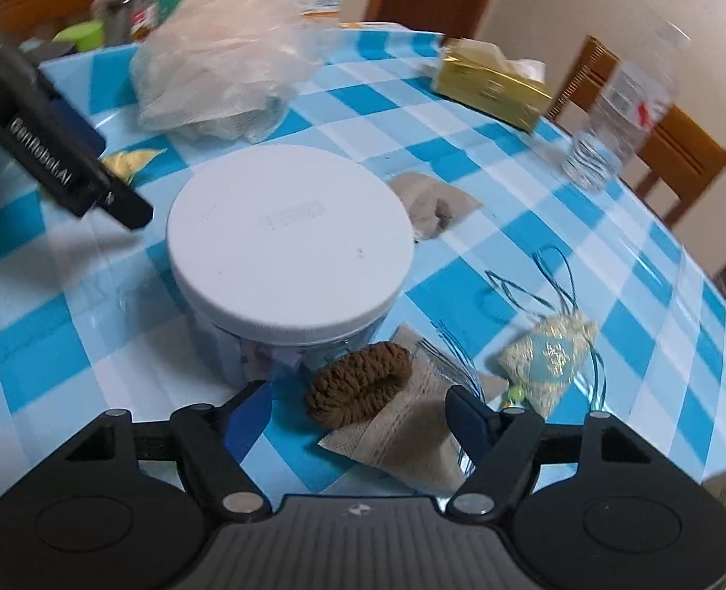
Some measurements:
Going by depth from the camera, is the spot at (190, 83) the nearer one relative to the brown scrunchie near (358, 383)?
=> no
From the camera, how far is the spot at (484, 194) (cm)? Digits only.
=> 30.7
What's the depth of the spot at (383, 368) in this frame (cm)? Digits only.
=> 15.3
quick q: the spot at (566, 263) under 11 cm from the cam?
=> no
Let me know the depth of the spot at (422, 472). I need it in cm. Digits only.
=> 14.8
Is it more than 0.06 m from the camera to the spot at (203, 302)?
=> yes
